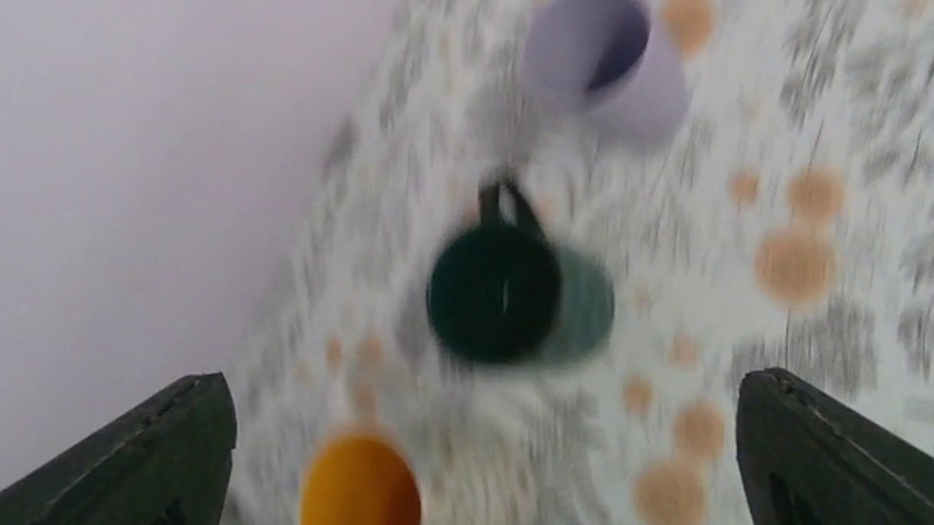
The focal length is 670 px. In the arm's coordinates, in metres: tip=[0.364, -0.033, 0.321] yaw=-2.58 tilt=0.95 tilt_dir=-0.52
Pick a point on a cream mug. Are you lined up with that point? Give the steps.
Cream mug: pixel (419, 473)
Where the gripper would land if it went straight down: (818, 414)
Gap right in the picture ≈ -0.166 m
Gap up in the picture ≈ -0.025 m
Picture right, in the arm's axes = (cos(yaw), sin(yaw)) = (cos(-2.58), sin(-2.58)) = (-0.846, -0.533)
Picture up, in the arm's axes = (-sin(yaw), cos(yaw)) = (0.533, -0.846)
Move = gap right × picture right + gap up × picture up = -0.166 × (-0.846, -0.533) + (-0.025) × (0.533, -0.846) = (0.127, 0.110) m
Goal = tip + move = (0.364, -0.033) + (0.127, 0.110) = (0.491, 0.077) m
Length of the move = √(0.127² + 0.110²) = 0.168 m
Lined up (within 0.02 m)? 0.168 ≥ 0.02, so no
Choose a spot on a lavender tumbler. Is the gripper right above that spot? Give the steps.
Lavender tumbler: pixel (599, 60)
Where the gripper would land if it went straight down: (818, 414)
Gap right in the picture ≈ -0.083 m
Gap up in the picture ≈ 0.209 m
Picture right, in the arm's axes = (cos(yaw), sin(yaw)) = (cos(-2.58), sin(-2.58)) = (-0.846, -0.533)
Picture up, in the arm's axes = (-sin(yaw), cos(yaw)) = (0.533, -0.846)
Move = gap right × picture right + gap up × picture up = -0.083 × (-0.846, -0.533) + 0.209 × (0.533, -0.846) = (0.182, -0.133) m
Goal = tip + move = (0.364, -0.033) + (0.182, -0.133) = (0.546, -0.166) m
Length of the move = √(0.182² + (-0.133)²) = 0.225 m
Lined up (within 0.02 m)? 0.225 ≥ 0.02, so no
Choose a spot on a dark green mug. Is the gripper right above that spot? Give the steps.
Dark green mug: pixel (496, 277)
Where the gripper would land if it went straight down: (818, 414)
Gap right in the picture ≈ -0.167 m
Gap up in the picture ≈ 0.084 m
Picture right, in the arm's axes = (cos(yaw), sin(yaw)) = (cos(-2.58), sin(-2.58)) = (-0.846, -0.533)
Picture up, in the arm's axes = (-sin(yaw), cos(yaw)) = (0.533, -0.846)
Move = gap right × picture right + gap up × picture up = -0.167 × (-0.846, -0.533) + 0.084 × (0.533, -0.846) = (0.186, 0.018) m
Goal = tip + move = (0.364, -0.033) + (0.186, 0.018) = (0.550, -0.015) m
Length of the move = √(0.186² + 0.018²) = 0.187 m
Lined up (within 0.02 m)? 0.187 ≥ 0.02, so no
